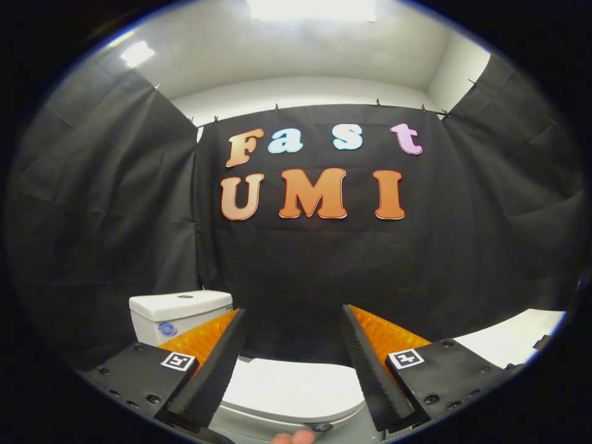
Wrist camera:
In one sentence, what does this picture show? A fisheye view past two gripper fingers shows a toilet in front of black curtains with colourful letters spelling "Fast UMI".
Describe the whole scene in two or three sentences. Black cloth hangs around a space with a pale ceiling and bright lights, and cut-out letters in orange, blue and pink are fixed to the back cloth. A white toilet stands below, partly hidden by a gripper with black and orange fingers. Someone's fingertips show at the bottom edge.
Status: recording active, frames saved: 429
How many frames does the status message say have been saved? The status message says 429 frames have been saved.
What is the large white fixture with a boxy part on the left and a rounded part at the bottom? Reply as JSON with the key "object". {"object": "toilet"}
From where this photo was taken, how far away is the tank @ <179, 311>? The depth is 453 millimetres.
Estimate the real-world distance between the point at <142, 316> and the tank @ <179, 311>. It comes to 121 millimetres.
